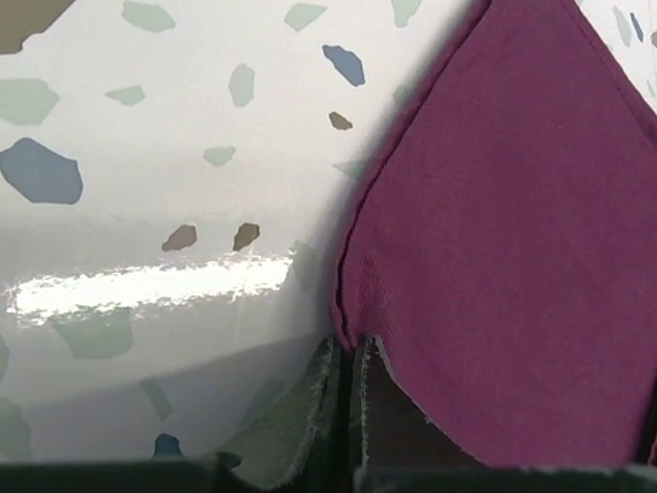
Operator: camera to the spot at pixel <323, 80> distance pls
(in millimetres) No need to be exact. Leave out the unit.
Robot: 158
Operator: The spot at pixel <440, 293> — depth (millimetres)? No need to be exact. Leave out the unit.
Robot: 172
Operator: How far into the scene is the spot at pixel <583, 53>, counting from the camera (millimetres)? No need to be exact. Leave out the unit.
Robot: 224
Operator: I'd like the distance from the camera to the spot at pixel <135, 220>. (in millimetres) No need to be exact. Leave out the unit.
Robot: 128
